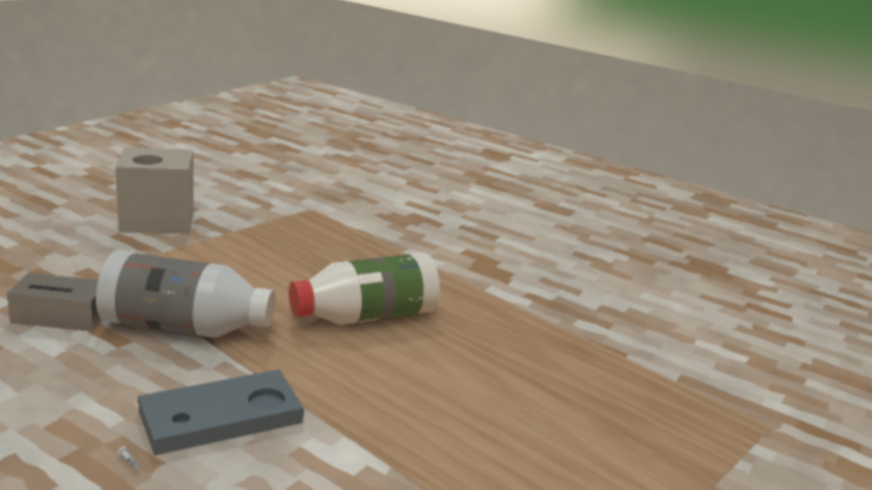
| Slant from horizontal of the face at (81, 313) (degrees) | 90 |
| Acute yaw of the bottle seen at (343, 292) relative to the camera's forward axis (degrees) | 61 |
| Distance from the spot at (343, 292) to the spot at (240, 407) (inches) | 5.7 |
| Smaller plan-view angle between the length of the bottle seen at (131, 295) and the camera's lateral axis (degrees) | 6 |
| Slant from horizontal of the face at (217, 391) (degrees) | 0 |
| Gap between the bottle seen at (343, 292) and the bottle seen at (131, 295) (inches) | 0.6 |
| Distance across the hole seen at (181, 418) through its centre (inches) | 0.5 |
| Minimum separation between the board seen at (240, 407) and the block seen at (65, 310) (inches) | 4.7 |
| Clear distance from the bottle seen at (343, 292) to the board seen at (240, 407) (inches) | 2.8 |
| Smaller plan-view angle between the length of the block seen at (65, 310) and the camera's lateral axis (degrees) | 2 |
